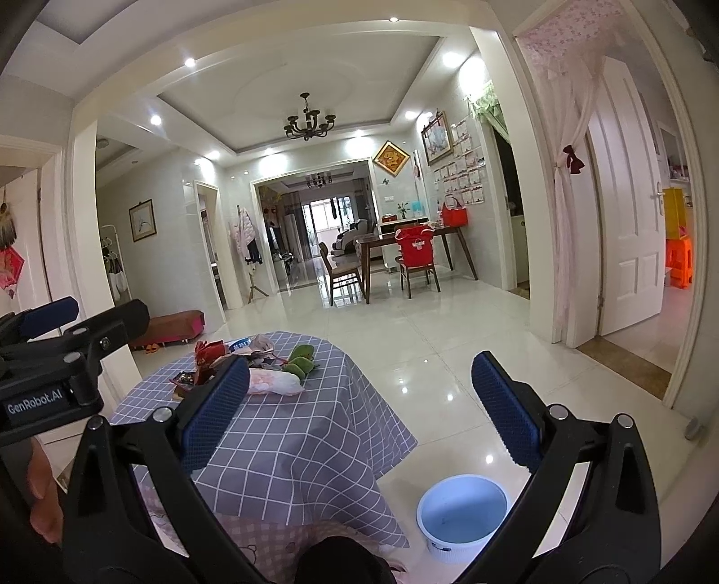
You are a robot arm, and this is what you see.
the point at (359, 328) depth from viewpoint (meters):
2.749
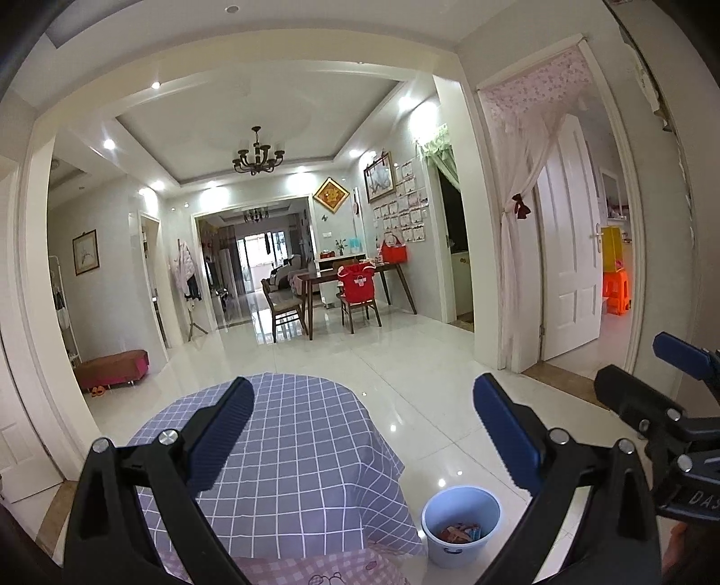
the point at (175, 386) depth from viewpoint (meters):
2.439
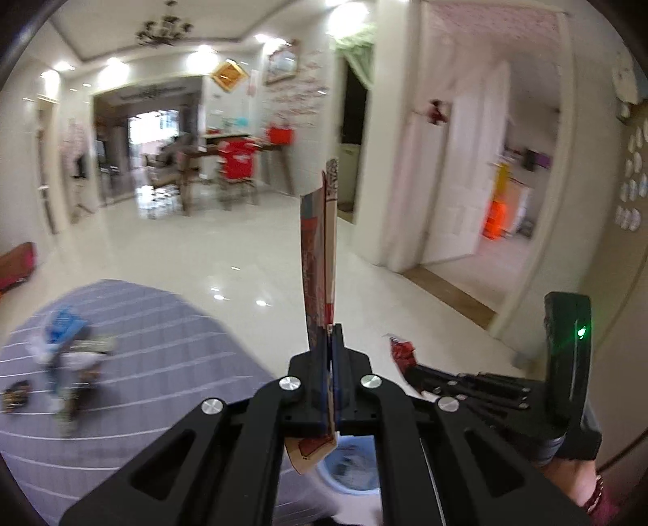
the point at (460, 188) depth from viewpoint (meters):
1.755
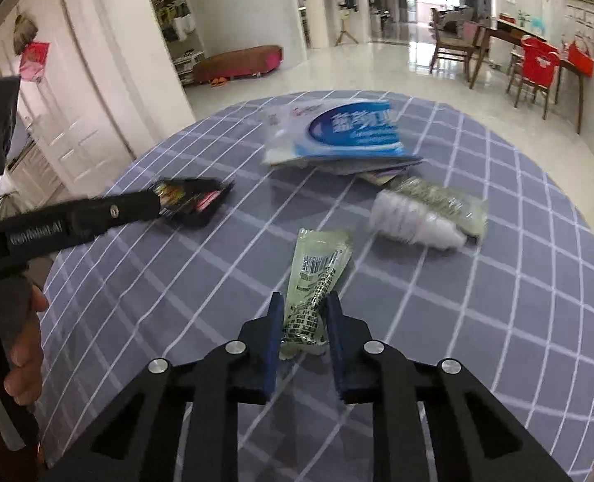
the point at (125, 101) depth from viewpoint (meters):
1.378
